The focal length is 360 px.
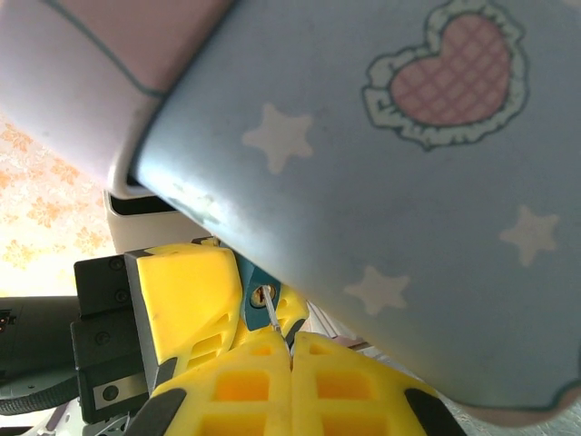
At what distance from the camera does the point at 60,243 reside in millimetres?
667

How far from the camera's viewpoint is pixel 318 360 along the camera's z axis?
0.243 ft

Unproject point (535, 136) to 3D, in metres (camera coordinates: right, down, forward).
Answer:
(0.032, -0.010, 0.046)

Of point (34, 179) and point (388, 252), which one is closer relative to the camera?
point (388, 252)

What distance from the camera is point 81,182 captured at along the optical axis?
0.655m

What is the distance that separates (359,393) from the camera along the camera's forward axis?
7.0cm

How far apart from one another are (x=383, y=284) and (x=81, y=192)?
733 millimetres

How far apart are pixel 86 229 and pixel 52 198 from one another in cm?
8.0

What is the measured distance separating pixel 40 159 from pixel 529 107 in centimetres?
76.9

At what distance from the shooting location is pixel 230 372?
0.233 feet

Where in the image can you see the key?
[274, 320]

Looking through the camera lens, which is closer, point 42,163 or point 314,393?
point 314,393

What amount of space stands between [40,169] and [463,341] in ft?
2.510

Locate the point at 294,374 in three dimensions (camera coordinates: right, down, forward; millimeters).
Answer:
(0, 31, 68)

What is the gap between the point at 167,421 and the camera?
0.055m

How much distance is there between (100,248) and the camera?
2.245ft

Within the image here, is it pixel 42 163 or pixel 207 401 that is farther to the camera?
pixel 42 163

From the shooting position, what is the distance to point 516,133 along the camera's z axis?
0.152 ft
